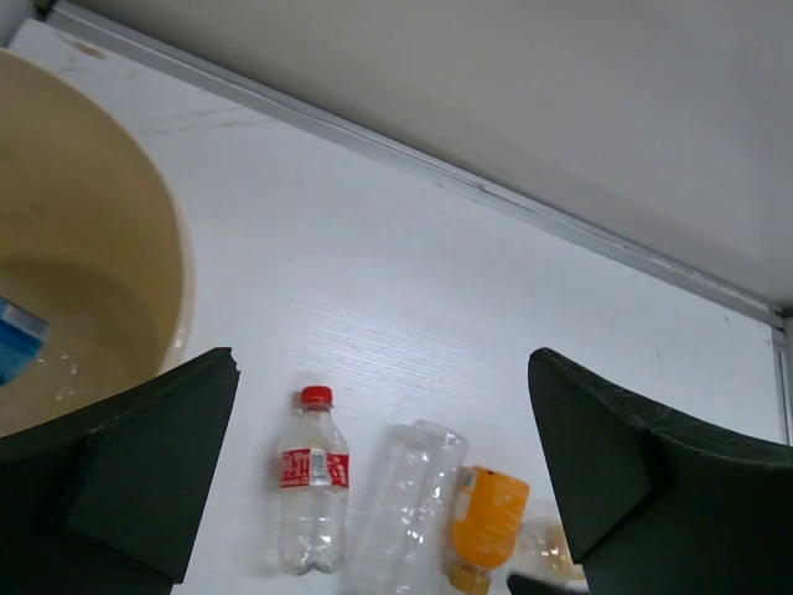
The side offset from the fingertips to the bin @ (174, 248) works out to 10.8 cm to the left.
The side offset from the fingertips to the blue-labelled bottle @ (13, 341) works out to 24.1 cm to the left.
